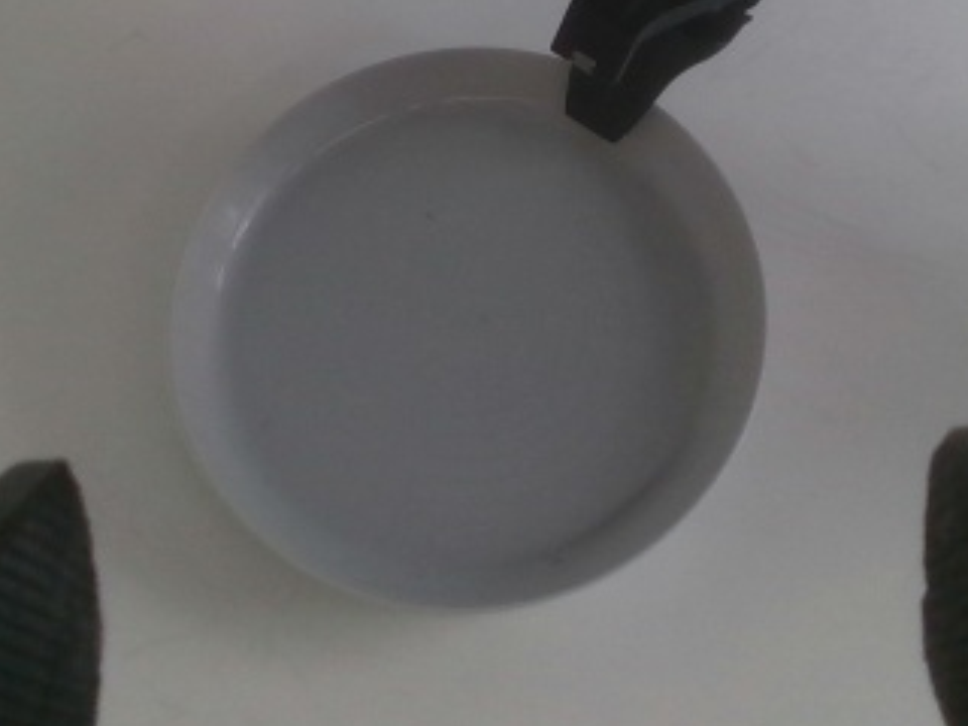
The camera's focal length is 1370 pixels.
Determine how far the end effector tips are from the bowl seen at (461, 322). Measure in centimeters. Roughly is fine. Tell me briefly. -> Straight-line range from the fingertips to the bowl: 35 centimeters.
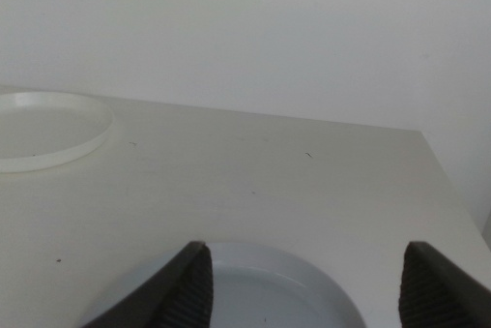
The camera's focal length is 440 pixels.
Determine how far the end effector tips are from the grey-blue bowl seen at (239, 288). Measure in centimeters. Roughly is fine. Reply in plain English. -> Straight-line range from the fingertips to the grey-blue bowl seen at (239, 288): 23 centimeters.
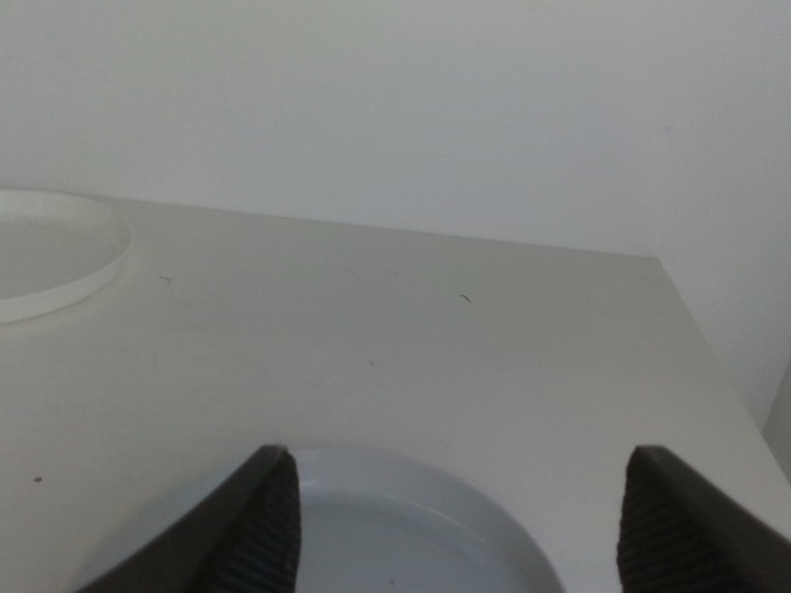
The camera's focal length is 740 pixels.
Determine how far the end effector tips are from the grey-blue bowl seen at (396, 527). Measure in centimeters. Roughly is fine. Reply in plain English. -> Straight-line range from the fingertips to the grey-blue bowl seen at (396, 527): 23 centimeters.
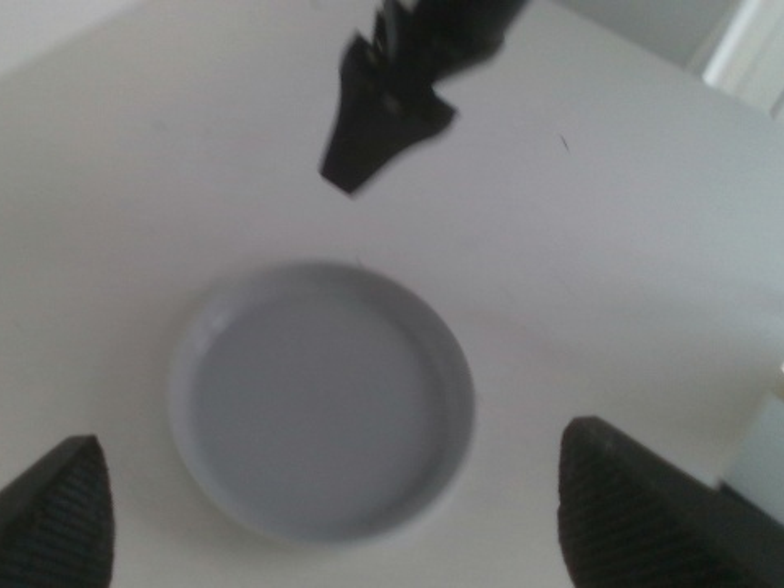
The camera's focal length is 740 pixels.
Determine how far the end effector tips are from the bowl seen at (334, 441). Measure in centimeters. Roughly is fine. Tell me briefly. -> Straight-line range from the fingertips to the bowl: 35 centimeters.
